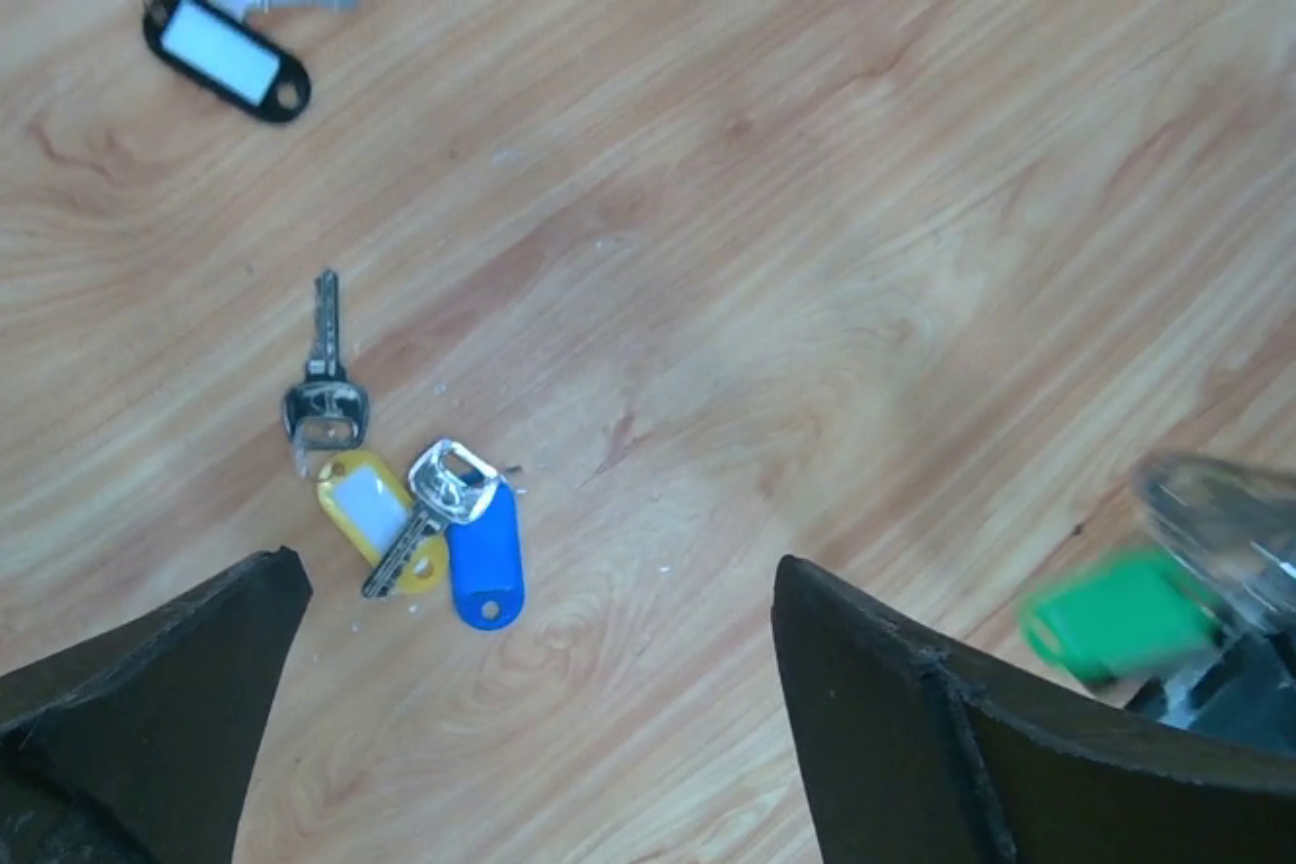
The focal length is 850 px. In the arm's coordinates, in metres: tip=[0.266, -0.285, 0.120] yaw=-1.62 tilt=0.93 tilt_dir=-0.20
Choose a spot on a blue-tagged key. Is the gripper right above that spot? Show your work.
Blue-tagged key: at (483, 555)
Going straight down, the gripper lands at: (456, 539)
Error right in the image ≈ 0.008 m
Error up in the image ≈ -0.005 m
Image right, in the arm's axes = (cos(yaw), sin(yaw)) = (cos(-1.62), sin(-1.62)) = (-0.049, -0.999)
Image up, in the arm's axes = (-sin(yaw), cos(yaw)) = (0.999, -0.049)
Move = error right * image right + error up * image up = 0.008 * (-0.049, -0.999) + (-0.005) * (0.999, -0.049) = (-0.005, -0.008) m
Goal = tip + move = (0.266, -0.285) + (-0.005, -0.008) = (0.261, -0.293) m
Length of the move = sqrt((-0.005)^2 + (-0.008)^2) = 0.009 m
Lined up (within 0.02 m)? 0.009 < 0.02, so yes
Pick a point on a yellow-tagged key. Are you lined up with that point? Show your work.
Yellow-tagged key: at (364, 503)
Going straight down, the gripper lands at: (456, 539)
Error right in the image ≈ -0.028 m
Error up in the image ≈ 0.011 m
Image right, in the arm's axes = (cos(yaw), sin(yaw)) = (cos(-1.62), sin(-1.62)) = (-0.049, -0.999)
Image up, in the arm's axes = (-sin(yaw), cos(yaw)) = (0.999, -0.049)
Move = error right * image right + error up * image up = -0.028 * (-0.049, -0.999) + 0.011 * (0.999, -0.049) = (0.012, 0.027) m
Goal = tip + move = (0.266, -0.285) + (0.012, 0.027) = (0.278, -0.258) m
Length of the move = sqrt(0.012^2 + 0.027^2) = 0.030 m
Lined up (within 0.02 m)? 0.030 >= 0.02, so no
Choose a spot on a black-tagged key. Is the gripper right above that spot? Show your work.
Black-tagged key: at (226, 51)
Going straight down, the gripper lands at: (456, 539)
Error right in the image ≈ -0.069 m
Error up in the image ≈ 0.138 m
Image right, in the arm's axes = (cos(yaw), sin(yaw)) = (cos(-1.62), sin(-1.62)) = (-0.049, -0.999)
Image up, in the arm's axes = (-sin(yaw), cos(yaw)) = (0.999, -0.049)
Move = error right * image right + error up * image up = -0.069 * (-0.049, -0.999) + 0.138 * (0.999, -0.049) = (0.141, 0.062) m
Goal = tip + move = (0.266, -0.285) + (0.141, 0.062) = (0.407, -0.223) m
Length of the move = sqrt(0.141^2 + 0.062^2) = 0.154 m
Lined up (within 0.02 m)? 0.154 >= 0.02, so no
